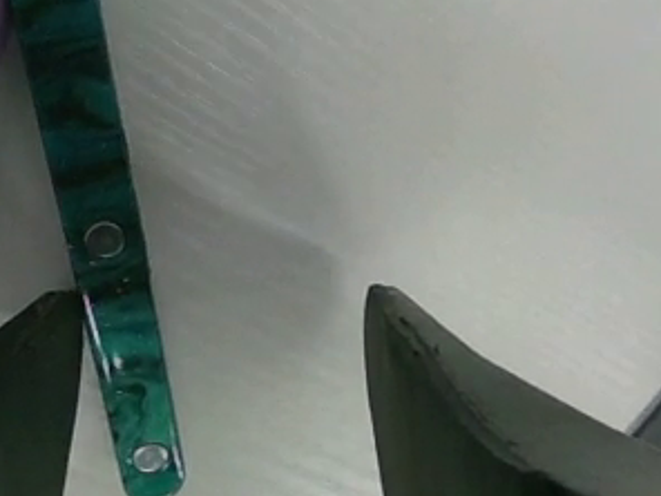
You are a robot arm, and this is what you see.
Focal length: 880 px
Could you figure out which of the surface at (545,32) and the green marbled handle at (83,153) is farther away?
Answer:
the surface at (545,32)
